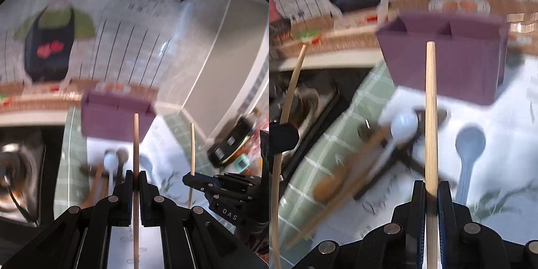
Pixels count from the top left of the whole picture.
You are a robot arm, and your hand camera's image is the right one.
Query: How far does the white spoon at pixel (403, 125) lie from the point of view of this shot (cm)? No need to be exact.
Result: The depth is 30 cm.
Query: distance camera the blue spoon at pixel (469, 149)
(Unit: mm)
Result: Looks like 251 mm.
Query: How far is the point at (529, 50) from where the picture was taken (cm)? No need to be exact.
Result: It's 32 cm away.
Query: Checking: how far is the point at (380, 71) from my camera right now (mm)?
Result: About 385 mm from the camera.
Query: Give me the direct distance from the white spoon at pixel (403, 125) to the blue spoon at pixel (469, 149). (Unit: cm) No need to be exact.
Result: It's about 10 cm.
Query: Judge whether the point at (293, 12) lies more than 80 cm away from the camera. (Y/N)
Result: N
